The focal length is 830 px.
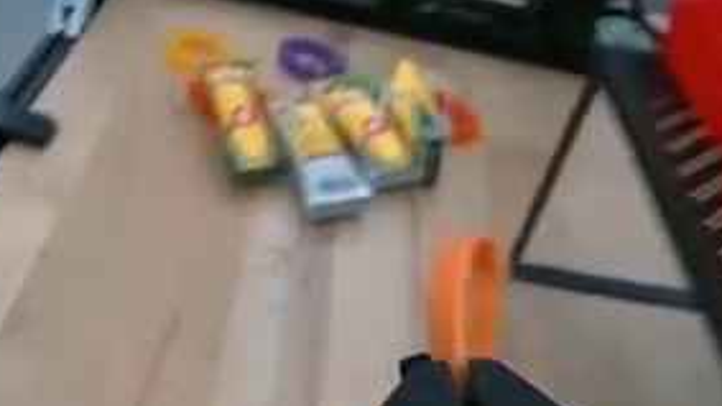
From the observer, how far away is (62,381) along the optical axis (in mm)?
353

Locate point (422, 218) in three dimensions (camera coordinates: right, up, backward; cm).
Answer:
(3.7, -1.0, -50.3)

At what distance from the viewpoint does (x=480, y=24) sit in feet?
2.329

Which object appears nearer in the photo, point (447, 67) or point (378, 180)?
point (378, 180)

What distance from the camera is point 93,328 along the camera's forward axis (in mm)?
382

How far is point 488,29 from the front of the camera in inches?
27.89

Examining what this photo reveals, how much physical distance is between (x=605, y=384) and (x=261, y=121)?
0.251m

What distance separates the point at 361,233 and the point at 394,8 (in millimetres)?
291

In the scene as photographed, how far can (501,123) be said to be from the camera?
62.1cm

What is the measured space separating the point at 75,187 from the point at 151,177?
0.043m

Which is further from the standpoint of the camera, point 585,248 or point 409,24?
point 409,24

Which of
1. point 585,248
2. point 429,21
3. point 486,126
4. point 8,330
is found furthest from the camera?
point 429,21

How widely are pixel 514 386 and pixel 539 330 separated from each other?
0.359 metres

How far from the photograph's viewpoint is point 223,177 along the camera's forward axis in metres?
0.498

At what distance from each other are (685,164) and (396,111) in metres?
0.263

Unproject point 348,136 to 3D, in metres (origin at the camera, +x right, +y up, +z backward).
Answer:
(-0.008, 0.041, -0.524)

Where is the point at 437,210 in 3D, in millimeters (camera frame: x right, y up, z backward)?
(48, -5, -514)

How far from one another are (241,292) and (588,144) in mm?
322

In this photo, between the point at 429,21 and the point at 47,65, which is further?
the point at 429,21

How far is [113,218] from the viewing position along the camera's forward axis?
448 mm

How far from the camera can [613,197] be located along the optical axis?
0.569 meters

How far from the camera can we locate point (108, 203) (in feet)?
1.499

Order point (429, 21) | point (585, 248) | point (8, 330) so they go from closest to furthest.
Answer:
point (8, 330)
point (585, 248)
point (429, 21)
